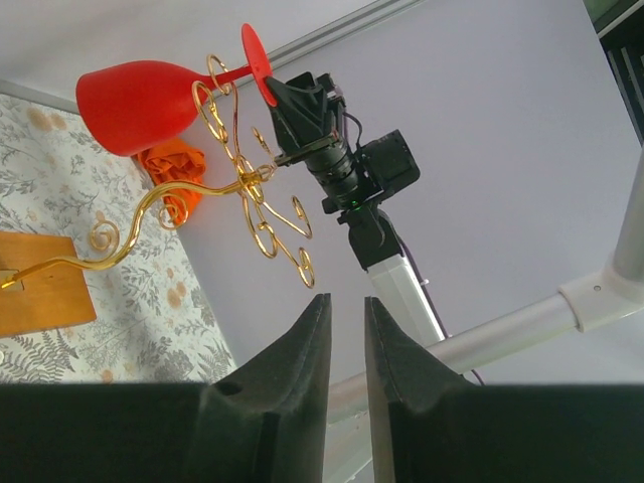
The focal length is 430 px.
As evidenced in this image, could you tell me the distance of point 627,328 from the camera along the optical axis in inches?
34.08

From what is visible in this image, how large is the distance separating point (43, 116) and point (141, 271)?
28.1 cm

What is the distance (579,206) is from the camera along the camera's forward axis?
0.856 m

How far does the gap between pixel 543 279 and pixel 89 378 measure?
83.5cm

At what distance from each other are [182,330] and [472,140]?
2.256 ft

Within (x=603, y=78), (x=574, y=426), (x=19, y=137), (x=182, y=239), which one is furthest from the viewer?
(x=182, y=239)

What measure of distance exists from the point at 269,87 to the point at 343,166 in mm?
137

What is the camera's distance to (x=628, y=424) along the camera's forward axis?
0.098 ft

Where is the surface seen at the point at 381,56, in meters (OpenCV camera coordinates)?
(0.127, -0.390, 0.908)

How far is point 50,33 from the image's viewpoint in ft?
1.993

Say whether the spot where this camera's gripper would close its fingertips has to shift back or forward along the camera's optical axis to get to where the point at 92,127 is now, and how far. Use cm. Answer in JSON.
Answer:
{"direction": "forward", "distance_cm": 27.8}

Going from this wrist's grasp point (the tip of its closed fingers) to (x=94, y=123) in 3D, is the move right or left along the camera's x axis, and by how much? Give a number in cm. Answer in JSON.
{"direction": "left", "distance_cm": 22.4}

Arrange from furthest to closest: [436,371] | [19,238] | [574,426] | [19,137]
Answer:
1. [19,137]
2. [19,238]
3. [436,371]
4. [574,426]

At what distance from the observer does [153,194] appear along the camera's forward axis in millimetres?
487

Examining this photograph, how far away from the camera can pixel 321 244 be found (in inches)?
38.23

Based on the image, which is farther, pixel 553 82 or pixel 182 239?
pixel 182 239

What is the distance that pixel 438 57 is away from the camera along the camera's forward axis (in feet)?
2.912

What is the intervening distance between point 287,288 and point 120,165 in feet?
1.370

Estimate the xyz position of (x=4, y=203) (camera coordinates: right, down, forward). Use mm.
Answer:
(-396, -47, 568)

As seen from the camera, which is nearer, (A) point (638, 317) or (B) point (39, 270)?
(B) point (39, 270)

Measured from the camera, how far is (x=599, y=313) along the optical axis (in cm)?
20.1

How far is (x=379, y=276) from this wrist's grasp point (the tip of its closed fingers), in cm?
41.7

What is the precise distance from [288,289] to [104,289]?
409 millimetres

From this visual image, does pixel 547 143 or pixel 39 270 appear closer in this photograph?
pixel 39 270

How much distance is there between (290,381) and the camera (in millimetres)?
76

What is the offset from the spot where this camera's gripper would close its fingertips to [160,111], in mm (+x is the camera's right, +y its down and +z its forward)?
(-165, -146, 283)

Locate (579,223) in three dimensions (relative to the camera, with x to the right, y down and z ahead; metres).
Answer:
(0.536, -0.037, 0.859)
